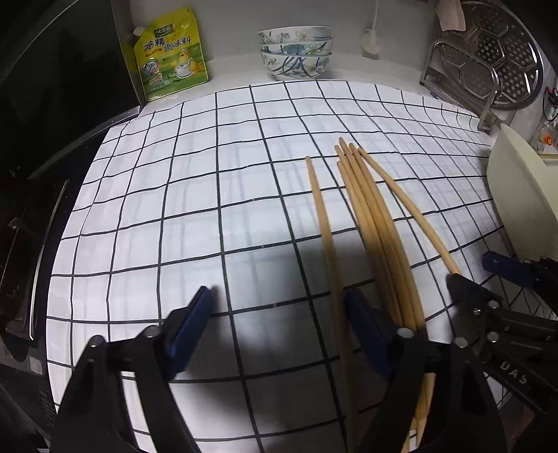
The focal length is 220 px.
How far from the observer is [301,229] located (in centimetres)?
14.6

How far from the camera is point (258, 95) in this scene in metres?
0.237

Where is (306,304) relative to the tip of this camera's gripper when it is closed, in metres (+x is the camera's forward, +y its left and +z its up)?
(-0.011, -0.017, -0.007)

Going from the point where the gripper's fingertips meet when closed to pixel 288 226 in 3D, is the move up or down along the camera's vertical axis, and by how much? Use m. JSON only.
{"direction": "up", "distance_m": 0.040}

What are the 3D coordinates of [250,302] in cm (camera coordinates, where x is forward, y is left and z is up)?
(12.0, 1.6, -4.1)

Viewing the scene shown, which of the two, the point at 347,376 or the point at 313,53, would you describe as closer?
the point at 347,376

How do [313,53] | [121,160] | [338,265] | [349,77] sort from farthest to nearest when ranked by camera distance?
[349,77] > [313,53] > [121,160] > [338,265]

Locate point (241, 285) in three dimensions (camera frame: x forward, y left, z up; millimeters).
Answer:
(126, 23, -31)

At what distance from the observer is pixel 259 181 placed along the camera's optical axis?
0.553 ft

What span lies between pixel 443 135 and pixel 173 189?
36.9 centimetres

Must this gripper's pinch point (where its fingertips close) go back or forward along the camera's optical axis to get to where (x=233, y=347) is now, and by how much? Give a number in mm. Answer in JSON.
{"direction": "back", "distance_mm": 24}

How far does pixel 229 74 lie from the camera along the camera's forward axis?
1.077 feet

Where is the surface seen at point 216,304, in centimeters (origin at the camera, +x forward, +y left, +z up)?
(12.0, 3.7, -4.2)

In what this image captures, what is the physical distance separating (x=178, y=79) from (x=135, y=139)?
17.9 centimetres

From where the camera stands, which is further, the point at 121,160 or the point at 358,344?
the point at 121,160

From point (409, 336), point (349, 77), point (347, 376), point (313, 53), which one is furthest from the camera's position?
point (349, 77)

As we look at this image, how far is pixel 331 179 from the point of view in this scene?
16.9 cm

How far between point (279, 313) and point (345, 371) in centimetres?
5.3

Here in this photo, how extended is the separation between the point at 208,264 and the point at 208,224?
31 mm

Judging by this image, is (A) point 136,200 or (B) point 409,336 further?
(A) point 136,200

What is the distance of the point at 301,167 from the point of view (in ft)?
0.580

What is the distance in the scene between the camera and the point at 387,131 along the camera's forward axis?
0.215m

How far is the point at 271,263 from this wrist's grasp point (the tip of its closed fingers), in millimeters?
17

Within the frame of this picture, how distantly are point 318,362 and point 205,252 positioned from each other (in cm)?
9.9

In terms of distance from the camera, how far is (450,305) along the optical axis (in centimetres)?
11.2

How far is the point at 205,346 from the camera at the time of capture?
0.348 ft

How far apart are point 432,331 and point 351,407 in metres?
0.073
